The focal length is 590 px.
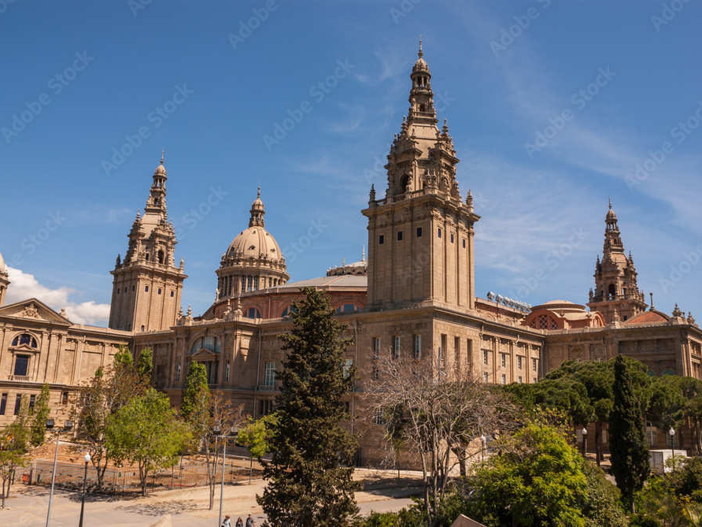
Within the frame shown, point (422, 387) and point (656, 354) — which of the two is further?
point (656, 354)

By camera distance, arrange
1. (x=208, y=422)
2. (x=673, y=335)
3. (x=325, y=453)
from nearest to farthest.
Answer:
(x=325, y=453), (x=208, y=422), (x=673, y=335)

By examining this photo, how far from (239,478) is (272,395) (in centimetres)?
1742

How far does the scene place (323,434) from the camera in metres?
29.5

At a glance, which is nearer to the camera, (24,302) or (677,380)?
(677,380)

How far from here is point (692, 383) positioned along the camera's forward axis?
5311 centimetres

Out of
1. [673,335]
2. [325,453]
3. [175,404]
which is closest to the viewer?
[325,453]

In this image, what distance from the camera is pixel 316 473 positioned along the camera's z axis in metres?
29.0

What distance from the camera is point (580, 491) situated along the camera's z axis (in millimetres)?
26803

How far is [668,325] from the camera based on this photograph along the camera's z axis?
60230mm

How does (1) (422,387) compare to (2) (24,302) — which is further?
(2) (24,302)

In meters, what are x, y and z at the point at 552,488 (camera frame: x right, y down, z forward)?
(8.92, 9.98, 26.06)

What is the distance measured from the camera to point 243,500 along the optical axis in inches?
1547

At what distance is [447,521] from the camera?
2863cm

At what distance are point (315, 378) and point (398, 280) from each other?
27.6 meters

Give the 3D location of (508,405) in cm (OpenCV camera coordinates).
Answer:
(1094, 982, 4075)

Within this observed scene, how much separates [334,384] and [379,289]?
28090mm

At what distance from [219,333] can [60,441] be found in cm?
2360

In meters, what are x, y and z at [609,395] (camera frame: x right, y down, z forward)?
(21.55, 10.95, 48.95)

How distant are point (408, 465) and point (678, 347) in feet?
102

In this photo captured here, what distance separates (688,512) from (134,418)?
114 ft

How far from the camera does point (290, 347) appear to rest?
32300mm

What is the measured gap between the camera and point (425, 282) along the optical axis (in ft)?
179
